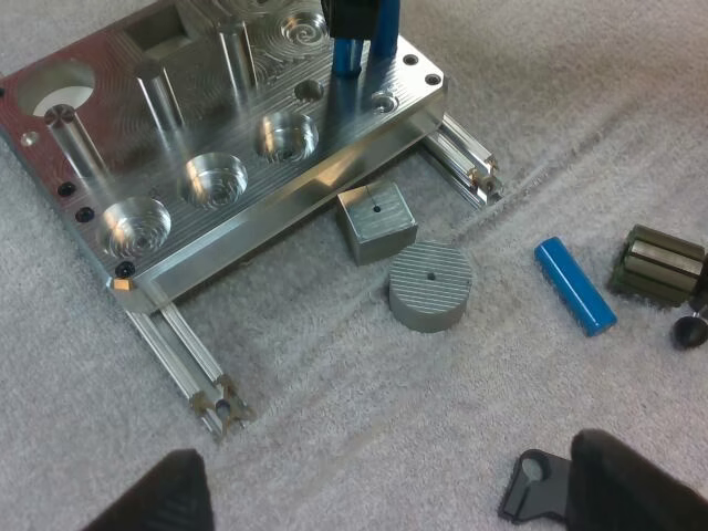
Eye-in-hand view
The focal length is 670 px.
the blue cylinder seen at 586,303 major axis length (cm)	7
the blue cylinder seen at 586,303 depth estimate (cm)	41
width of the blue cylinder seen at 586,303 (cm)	2
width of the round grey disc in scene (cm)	5
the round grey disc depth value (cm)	40
